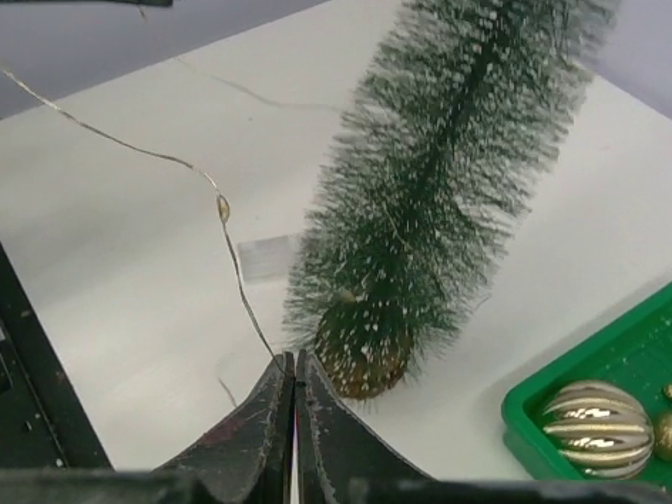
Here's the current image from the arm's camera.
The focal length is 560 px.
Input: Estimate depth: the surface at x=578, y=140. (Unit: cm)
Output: 64.8 centimeters
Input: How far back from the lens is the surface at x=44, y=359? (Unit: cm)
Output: 44.6 centimeters
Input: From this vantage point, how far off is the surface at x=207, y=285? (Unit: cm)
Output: 49.9 centimeters
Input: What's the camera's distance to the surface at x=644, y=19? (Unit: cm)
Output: 66.7 centimeters
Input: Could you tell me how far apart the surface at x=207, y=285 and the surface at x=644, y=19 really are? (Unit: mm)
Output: 578 millimeters
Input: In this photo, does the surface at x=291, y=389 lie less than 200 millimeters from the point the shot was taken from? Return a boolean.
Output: true
